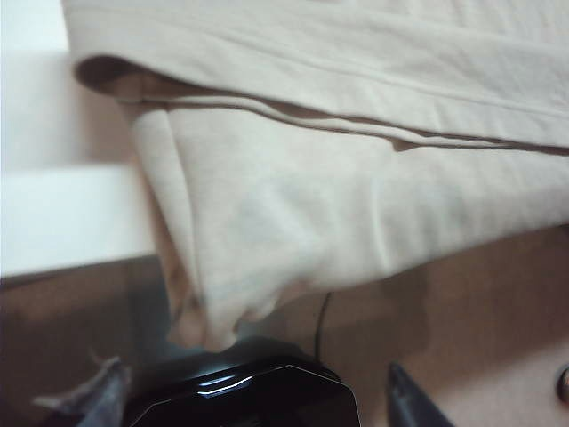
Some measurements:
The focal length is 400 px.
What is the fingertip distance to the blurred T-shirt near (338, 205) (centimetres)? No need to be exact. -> 8 cm
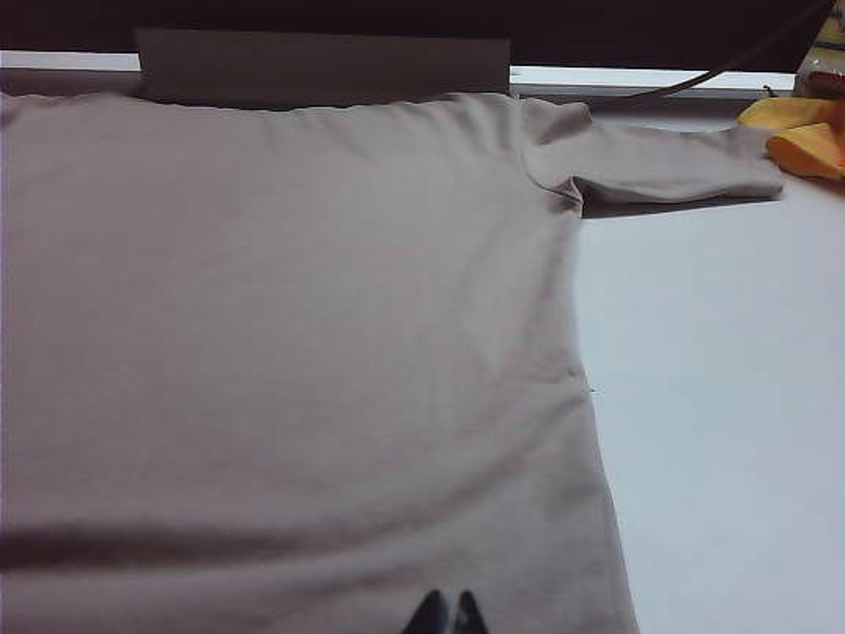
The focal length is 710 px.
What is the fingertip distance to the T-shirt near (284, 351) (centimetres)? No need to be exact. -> 29 cm
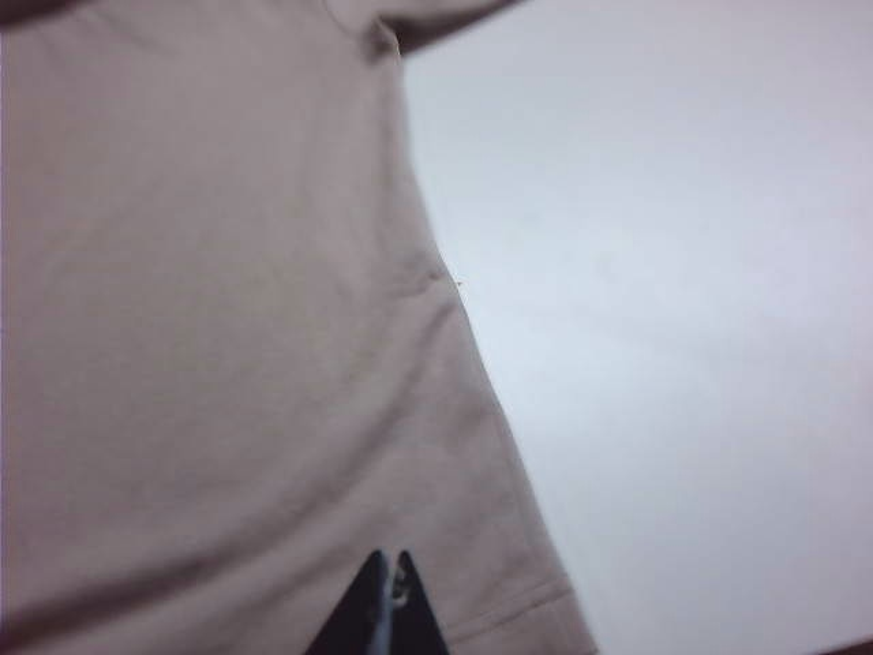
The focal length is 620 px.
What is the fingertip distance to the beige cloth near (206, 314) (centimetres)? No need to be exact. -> 25 cm
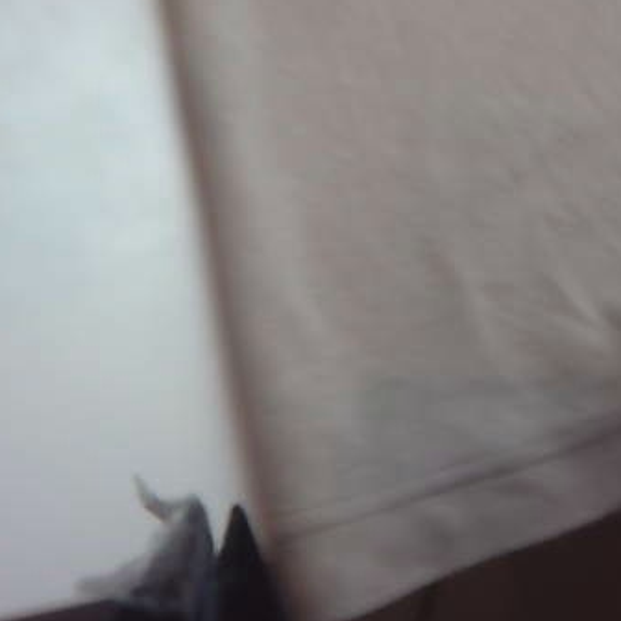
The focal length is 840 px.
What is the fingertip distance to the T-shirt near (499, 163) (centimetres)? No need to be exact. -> 22 cm
